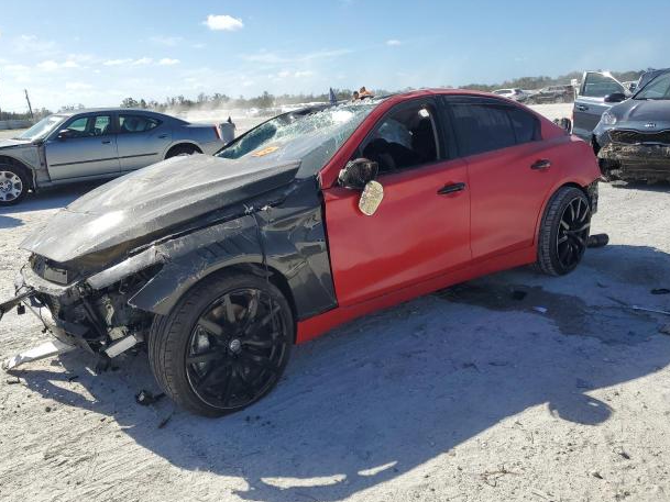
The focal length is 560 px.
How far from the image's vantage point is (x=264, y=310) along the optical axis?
3.09 metres

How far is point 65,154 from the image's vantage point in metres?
9.42

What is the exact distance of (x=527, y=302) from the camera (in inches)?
172

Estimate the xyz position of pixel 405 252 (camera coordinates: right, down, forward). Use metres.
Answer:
(0.46, 0.01, 3.61)

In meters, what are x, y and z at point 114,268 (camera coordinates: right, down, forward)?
(-1.13, 0.09, 2.84)

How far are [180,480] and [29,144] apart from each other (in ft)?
27.9

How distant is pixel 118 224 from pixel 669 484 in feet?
9.84

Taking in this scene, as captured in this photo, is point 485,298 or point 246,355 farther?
point 485,298

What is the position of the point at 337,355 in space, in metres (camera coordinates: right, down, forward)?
(0.01, 0.70, 3.69)

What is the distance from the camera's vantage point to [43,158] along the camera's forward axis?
30.5 ft

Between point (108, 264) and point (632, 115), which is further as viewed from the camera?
point (632, 115)

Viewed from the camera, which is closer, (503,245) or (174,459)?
(174,459)

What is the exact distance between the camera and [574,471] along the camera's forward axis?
2485mm

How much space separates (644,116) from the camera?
7.70 metres

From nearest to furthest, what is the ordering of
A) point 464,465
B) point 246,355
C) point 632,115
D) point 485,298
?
point 464,465
point 246,355
point 485,298
point 632,115

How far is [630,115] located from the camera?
791 cm

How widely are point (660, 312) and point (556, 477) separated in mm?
2183

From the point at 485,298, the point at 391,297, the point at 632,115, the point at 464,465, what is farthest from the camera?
the point at 632,115

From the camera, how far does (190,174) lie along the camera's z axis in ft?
12.4

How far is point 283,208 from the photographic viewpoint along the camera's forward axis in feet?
10.4

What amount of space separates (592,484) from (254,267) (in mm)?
1935

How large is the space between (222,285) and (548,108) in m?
29.0

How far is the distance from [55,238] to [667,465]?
3.43 metres
